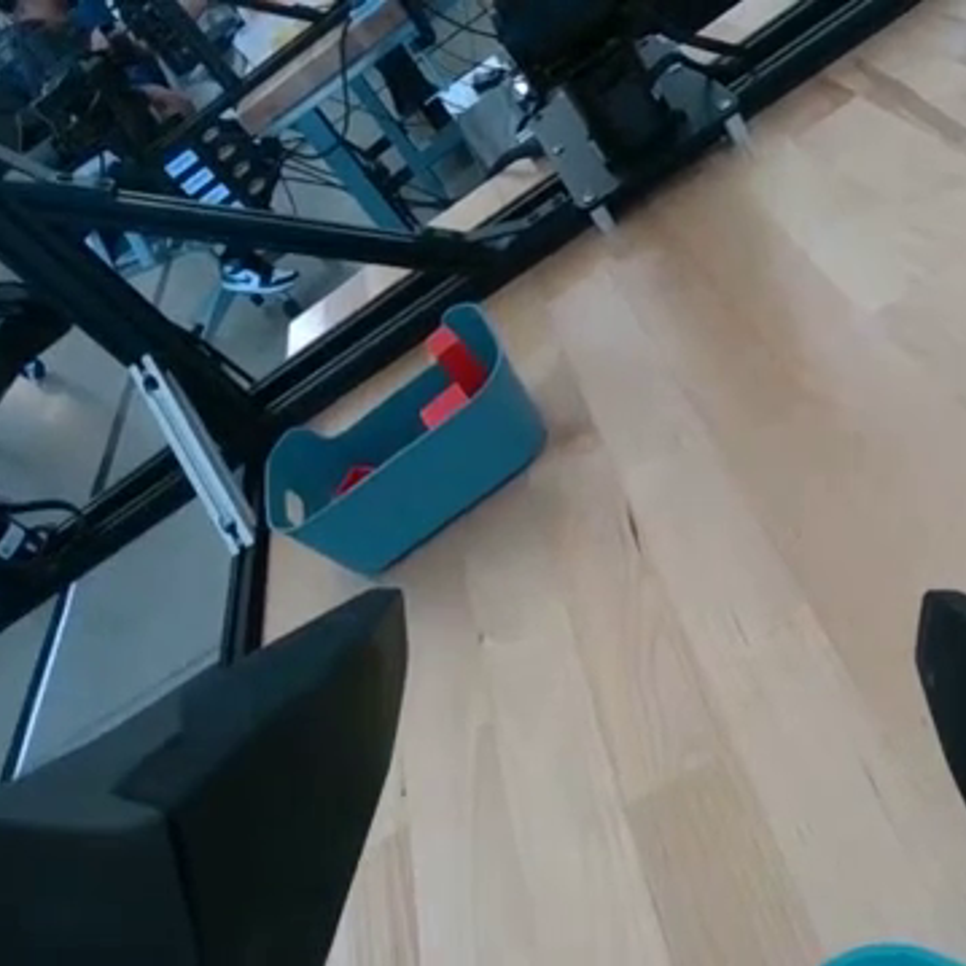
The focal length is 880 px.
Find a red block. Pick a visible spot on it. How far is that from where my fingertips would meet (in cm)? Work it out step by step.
Where the fingertips would meet: at (673, 630), depth: about 10.9 cm
Red block: at (448, 348), depth: about 44.0 cm
Forward = object depth - fingertip depth = 44.0 - 10.9 = 33.1 cm
Right of the fingertips: about -8.1 cm
Down from the fingertips: about -8.5 cm
Distance = sqrt(forward^2 + right^2 + down^2) = sqrt(33.1^2 + (-8.1)^2 + (-8.5)^2) = 35.1 cm
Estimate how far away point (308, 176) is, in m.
1.844
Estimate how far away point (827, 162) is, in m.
0.505
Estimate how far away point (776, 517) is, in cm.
36.1
